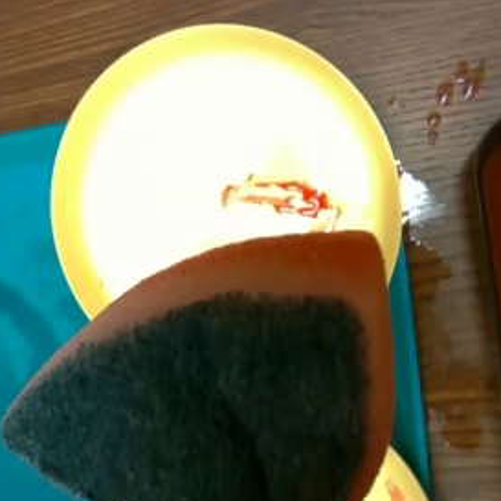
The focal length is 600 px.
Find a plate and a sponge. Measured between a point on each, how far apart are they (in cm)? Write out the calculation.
Plate: at (222, 107), depth ~ 30.9 cm
Sponge: at (206, 411), depth ~ 8.3 cm
Gap across the image ~ 12.7 cm
Depth gap = 30.9 - 8.3 = 22.6 cm
Straight-line distance = sqrt(gap across the image**2 + depth gap**2) = sqrt(12.7**2 + 22.6**2) = 25.9 cm
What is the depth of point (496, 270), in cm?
30.7
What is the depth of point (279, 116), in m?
0.30
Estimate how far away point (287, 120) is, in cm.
30.4
